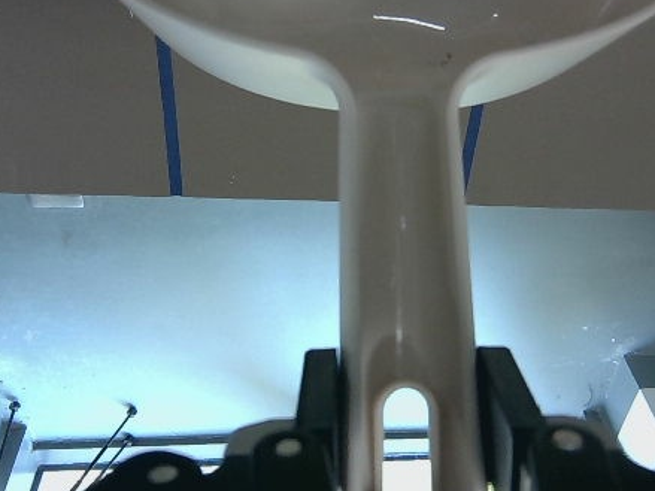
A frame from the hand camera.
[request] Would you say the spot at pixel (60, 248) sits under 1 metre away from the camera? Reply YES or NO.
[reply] NO
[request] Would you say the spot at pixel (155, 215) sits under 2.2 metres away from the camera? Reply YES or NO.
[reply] YES
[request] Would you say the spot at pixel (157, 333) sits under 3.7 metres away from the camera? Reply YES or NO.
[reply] YES
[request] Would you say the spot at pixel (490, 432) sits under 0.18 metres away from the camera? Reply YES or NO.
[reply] YES
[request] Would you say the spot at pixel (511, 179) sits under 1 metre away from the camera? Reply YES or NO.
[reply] YES
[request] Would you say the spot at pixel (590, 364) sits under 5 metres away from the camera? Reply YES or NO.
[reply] YES
